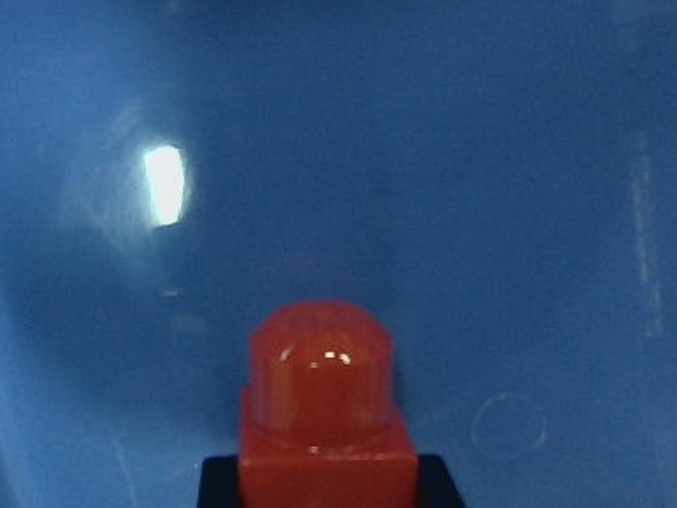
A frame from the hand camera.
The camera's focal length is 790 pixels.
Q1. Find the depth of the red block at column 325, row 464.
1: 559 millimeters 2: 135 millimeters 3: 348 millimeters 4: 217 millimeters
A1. 2

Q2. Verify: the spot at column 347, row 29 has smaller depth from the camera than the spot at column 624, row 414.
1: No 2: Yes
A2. 2

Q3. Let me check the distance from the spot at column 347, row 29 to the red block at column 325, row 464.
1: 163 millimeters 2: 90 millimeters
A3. 2

